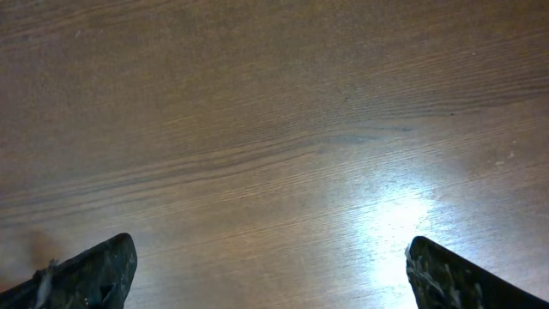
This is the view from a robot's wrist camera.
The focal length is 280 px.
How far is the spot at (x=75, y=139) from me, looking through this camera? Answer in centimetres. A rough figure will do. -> 28 cm
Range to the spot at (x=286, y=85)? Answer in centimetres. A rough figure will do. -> 28 cm
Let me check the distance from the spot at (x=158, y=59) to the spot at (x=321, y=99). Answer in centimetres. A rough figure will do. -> 16 cm
